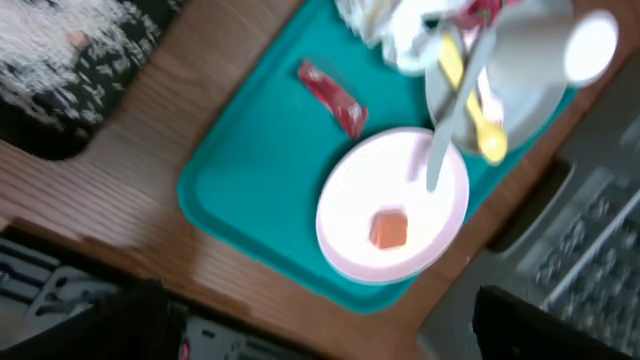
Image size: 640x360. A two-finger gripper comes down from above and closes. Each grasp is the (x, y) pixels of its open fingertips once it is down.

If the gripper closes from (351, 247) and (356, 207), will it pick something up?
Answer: No

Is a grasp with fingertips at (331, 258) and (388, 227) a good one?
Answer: No

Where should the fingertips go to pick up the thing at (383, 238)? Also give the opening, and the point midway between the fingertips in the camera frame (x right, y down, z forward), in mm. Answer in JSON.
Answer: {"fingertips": [[364, 248], [410, 207]], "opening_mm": 73, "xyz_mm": [78, 56, 384]}

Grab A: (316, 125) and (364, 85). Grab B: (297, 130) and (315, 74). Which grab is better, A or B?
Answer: A

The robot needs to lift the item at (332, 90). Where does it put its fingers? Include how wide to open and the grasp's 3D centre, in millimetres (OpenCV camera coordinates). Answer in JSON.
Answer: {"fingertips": [[316, 113], [350, 81]], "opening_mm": 45, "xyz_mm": [12, -81, 317]}

